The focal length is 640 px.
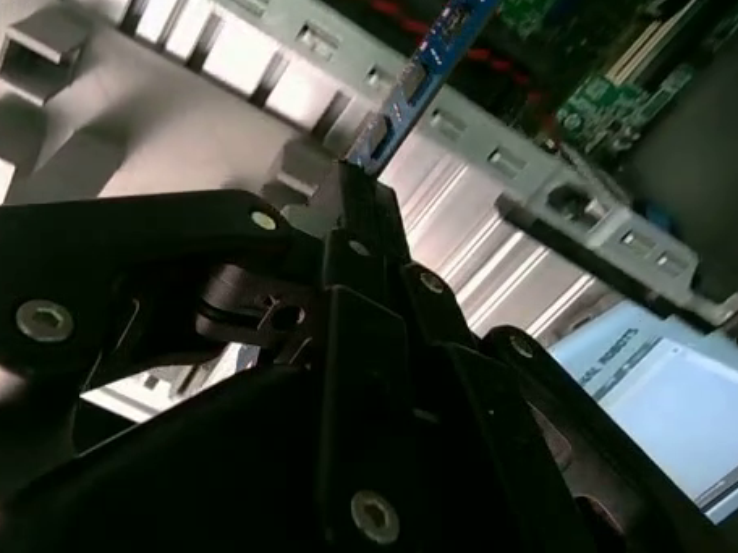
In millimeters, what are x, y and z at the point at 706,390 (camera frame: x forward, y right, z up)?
(452, 225, -76)

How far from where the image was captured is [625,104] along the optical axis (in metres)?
0.35

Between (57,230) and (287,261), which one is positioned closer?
(57,230)

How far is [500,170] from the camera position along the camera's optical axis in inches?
7.73

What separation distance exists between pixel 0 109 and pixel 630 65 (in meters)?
0.34

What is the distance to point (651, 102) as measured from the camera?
1.146 ft

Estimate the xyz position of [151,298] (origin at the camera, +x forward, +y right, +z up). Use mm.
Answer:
(100, -35, -4)

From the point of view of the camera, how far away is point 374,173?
0.551 feet

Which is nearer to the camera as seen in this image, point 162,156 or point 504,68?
point 504,68

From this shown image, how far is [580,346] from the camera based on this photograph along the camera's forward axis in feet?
1.33

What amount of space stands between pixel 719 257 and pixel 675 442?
0.851 ft

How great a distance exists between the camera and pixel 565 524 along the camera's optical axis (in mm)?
80

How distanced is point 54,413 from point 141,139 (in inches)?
12.41

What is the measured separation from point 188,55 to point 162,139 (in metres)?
0.05

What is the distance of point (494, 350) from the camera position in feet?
0.41

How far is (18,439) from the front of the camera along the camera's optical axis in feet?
0.23

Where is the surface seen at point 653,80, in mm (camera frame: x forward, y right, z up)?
(339, 146, 102)

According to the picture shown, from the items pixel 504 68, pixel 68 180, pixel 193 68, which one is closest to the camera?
pixel 504 68

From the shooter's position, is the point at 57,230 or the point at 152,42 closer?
the point at 57,230

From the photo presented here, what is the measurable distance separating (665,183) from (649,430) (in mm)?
214

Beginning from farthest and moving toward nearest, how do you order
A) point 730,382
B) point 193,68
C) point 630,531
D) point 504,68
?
point 730,382 > point 193,68 > point 504,68 > point 630,531

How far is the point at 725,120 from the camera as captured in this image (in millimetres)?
314

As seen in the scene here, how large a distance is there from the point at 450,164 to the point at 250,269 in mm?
288
